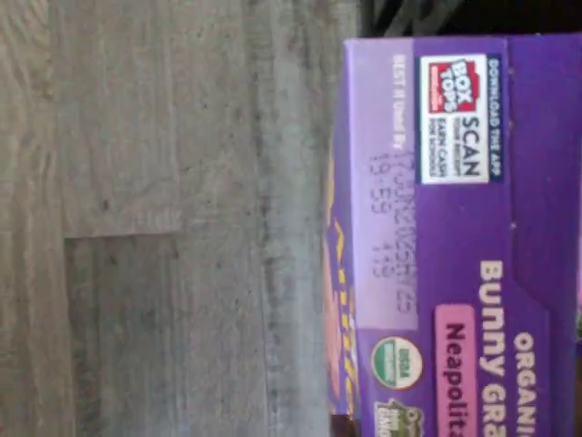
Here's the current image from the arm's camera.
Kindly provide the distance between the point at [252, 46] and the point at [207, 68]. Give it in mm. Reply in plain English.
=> Measured in 3D, the distance from the point at [252, 46] to the point at [207, 68] is 37 mm.
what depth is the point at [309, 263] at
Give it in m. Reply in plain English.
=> From the viewpoint of this photo, the point at [309, 263] is 0.417 m away.
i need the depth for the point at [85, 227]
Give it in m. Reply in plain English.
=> The point at [85, 227] appears at a camera distance of 0.406 m.
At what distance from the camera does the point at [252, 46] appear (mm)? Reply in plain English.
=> The point at [252, 46] appears at a camera distance of 411 mm.
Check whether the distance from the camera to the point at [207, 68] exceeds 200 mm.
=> Yep.
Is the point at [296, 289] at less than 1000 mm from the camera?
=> Yep.
